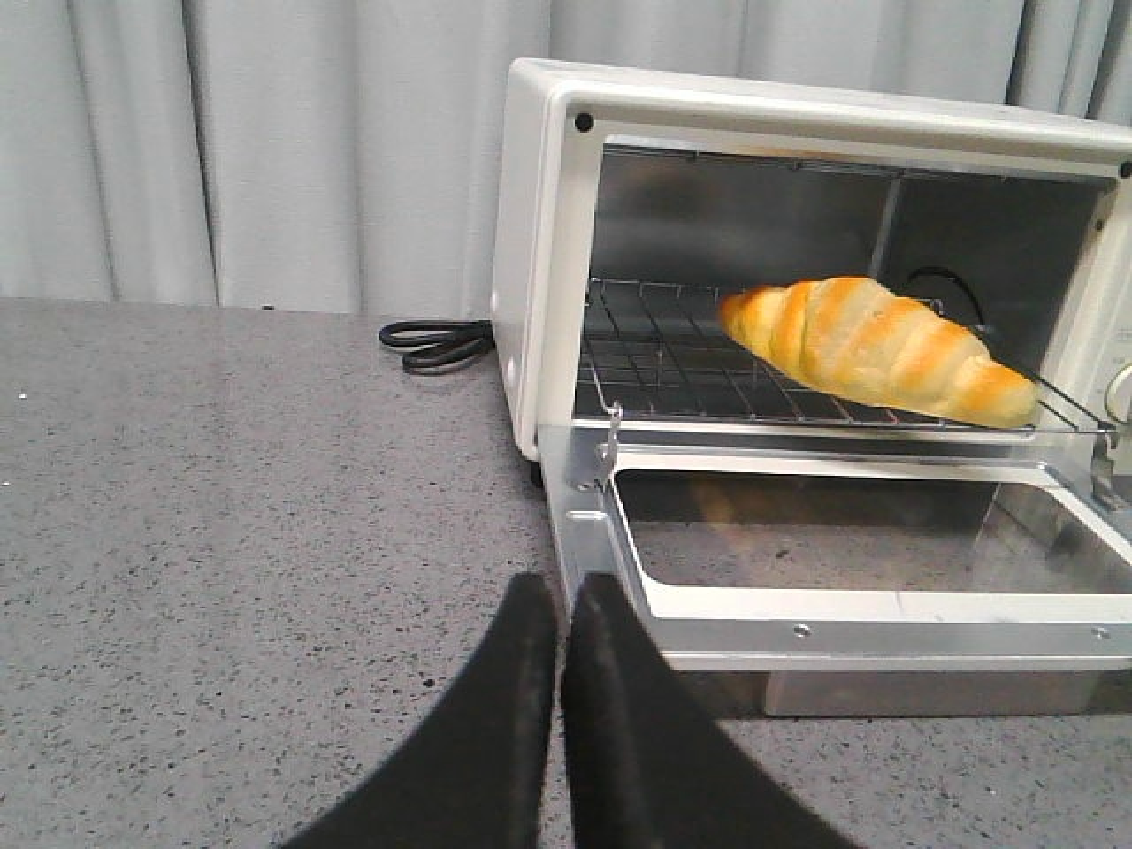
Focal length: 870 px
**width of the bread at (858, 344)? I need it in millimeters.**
54 millimeters.

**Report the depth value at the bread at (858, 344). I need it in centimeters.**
40.1 centimeters.

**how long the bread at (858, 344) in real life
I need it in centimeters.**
15.2 centimeters.

